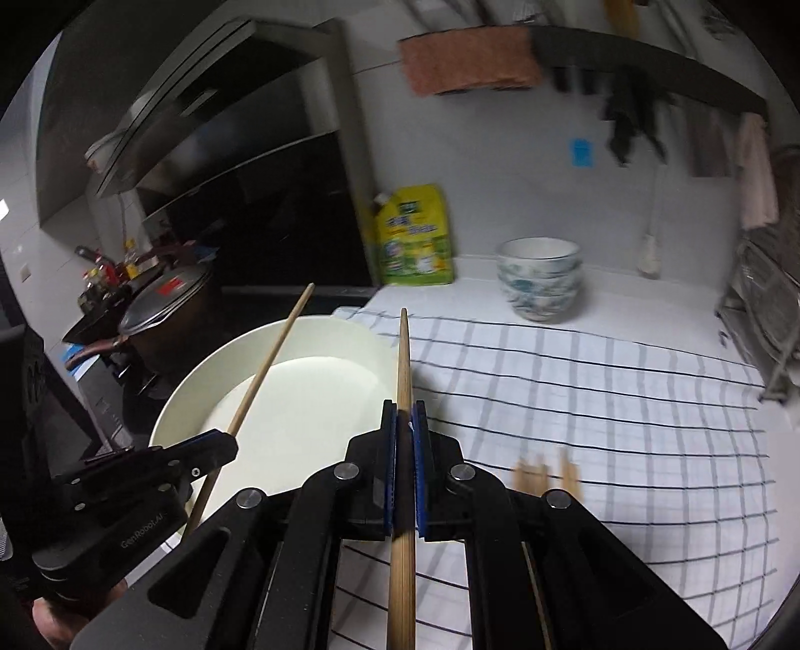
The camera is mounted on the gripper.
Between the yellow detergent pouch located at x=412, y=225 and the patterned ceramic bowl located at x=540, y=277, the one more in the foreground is the patterned ceramic bowl.
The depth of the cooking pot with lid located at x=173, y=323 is 33.4cm.
